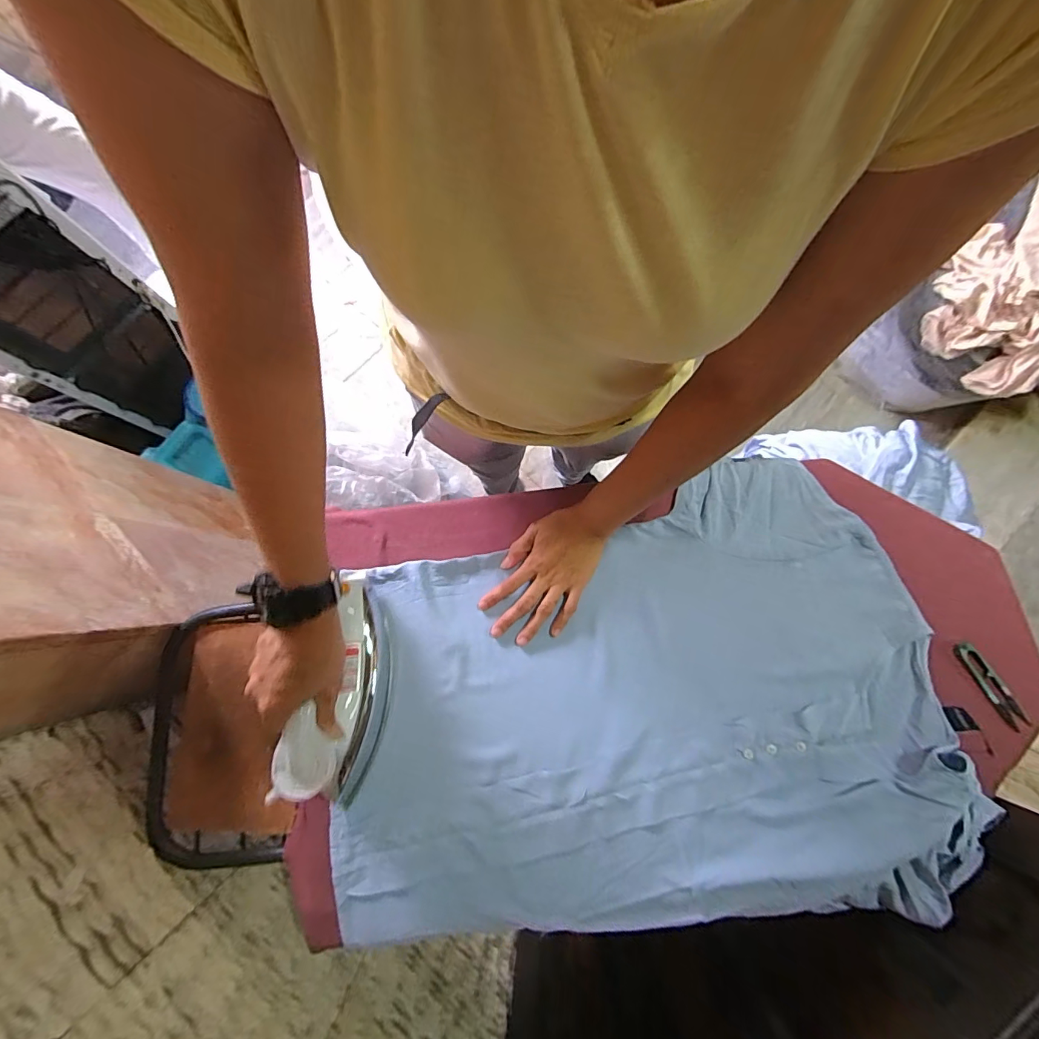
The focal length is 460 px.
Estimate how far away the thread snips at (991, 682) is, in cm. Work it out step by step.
Opposite edges: (958, 643), (1023, 726)
Actual size ~ 11.9 cm
Size in pixels = sqrt((1023 - 958)**2 + (726 - 643)**2) = 105 px
Distance = focal length * actual size / size in pixels = 460 * 11.9 / 105 = 52.1 cm
